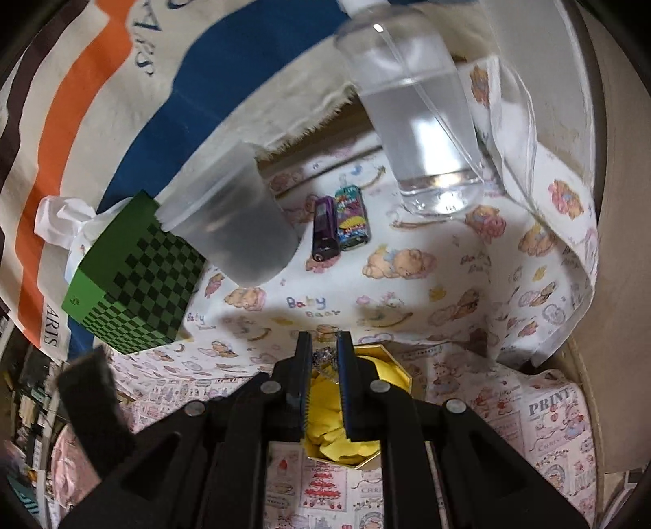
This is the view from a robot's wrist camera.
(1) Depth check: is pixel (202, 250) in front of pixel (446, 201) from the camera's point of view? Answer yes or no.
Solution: no
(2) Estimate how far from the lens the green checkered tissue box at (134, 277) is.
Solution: approximately 20.2 cm
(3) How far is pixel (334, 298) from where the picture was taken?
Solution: approximately 18.3 cm
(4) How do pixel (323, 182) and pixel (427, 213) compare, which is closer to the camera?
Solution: pixel (427, 213)
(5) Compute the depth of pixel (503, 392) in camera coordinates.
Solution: approximately 17.2 cm
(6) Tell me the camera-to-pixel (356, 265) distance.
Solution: approximately 17.2 cm
